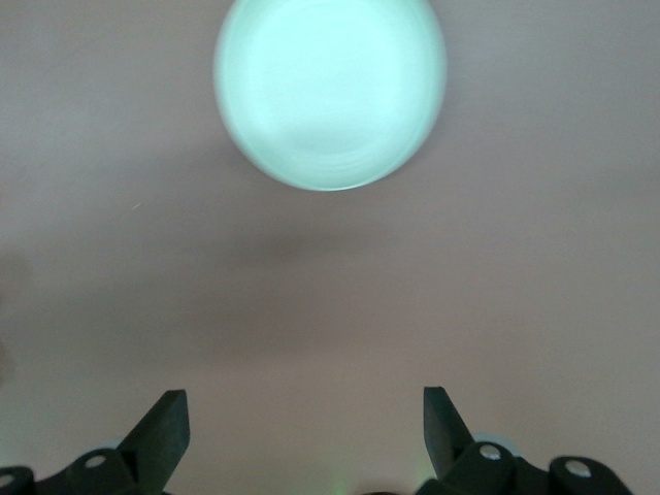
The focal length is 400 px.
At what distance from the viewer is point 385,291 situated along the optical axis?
20.23 inches

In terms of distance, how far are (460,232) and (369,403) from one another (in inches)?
11.24

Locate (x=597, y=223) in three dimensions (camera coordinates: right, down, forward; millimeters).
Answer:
(309, -30, 462)

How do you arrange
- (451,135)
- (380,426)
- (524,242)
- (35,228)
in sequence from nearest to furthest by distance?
(451,135) → (524,242) → (35,228) → (380,426)

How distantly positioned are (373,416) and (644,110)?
0.506 metres

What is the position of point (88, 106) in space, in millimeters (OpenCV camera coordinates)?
(-280, -163, 453)

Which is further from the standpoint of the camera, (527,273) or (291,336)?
(291,336)

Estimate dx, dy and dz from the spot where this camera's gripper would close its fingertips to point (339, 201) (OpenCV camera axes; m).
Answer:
(0.019, -0.116, 0.311)

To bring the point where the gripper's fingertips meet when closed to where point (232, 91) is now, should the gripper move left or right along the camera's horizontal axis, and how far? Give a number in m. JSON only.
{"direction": "left", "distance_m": 0.095}

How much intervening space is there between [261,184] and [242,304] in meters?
0.168

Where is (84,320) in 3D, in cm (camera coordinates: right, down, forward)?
(-35.3, 10.1, 56.2)

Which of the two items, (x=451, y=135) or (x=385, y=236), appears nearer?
(x=451, y=135)

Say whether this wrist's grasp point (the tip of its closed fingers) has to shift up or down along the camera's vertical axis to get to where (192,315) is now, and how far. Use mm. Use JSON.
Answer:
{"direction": "down", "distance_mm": 31}

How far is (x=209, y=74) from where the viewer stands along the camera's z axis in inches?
17.02

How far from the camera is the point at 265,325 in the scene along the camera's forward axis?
0.545m

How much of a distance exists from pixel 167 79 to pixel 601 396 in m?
0.691

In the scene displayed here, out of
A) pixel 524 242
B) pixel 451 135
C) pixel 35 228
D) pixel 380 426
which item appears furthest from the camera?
pixel 380 426

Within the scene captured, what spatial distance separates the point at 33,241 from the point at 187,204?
0.732ft

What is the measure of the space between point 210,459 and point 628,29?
2.577 feet

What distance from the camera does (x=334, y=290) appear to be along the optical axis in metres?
0.518

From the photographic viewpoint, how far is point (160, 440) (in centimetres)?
12.4

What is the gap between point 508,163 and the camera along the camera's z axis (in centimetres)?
44.5

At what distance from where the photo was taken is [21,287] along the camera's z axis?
54.9 cm

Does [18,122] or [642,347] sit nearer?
[18,122]

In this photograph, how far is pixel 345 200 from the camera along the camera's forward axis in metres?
0.473

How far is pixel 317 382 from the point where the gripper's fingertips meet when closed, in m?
0.432

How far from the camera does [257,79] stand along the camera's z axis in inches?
16.73
